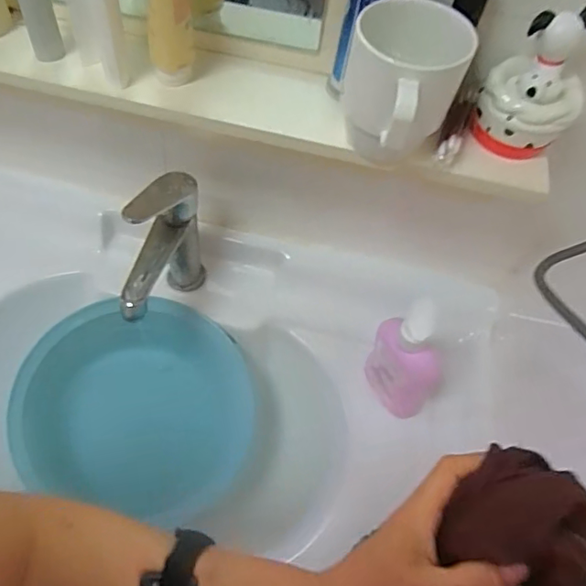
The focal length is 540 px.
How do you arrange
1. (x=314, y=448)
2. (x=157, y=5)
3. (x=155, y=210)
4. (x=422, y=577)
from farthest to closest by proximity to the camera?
(x=314, y=448)
(x=155, y=210)
(x=157, y=5)
(x=422, y=577)

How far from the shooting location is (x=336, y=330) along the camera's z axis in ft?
2.30

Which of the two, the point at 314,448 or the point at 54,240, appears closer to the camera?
the point at 314,448

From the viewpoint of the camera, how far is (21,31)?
482mm

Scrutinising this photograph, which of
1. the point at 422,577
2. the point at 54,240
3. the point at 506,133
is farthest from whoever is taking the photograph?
the point at 54,240

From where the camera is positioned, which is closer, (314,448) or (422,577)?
(422,577)

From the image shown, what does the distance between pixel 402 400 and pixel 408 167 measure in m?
0.32

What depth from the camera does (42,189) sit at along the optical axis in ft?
2.40

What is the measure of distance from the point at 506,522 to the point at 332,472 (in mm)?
337

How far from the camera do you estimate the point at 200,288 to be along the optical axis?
716mm

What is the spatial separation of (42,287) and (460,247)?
0.55 meters

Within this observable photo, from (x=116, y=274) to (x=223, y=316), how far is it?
15.8 cm

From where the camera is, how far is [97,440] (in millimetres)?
652

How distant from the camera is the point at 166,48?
42.0 cm

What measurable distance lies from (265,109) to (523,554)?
366mm

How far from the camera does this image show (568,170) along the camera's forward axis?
1.910 ft

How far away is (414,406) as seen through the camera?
662mm

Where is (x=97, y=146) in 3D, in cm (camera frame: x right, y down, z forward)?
(-26.1, -19.4, 68.4)

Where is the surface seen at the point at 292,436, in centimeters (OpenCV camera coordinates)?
(-0.5, 17.5, 67.1)

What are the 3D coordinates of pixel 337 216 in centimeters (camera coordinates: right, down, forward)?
(5.1, -9.6, 67.7)

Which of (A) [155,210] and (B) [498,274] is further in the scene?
(B) [498,274]

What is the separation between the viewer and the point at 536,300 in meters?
0.67

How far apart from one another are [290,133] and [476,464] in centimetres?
28.4
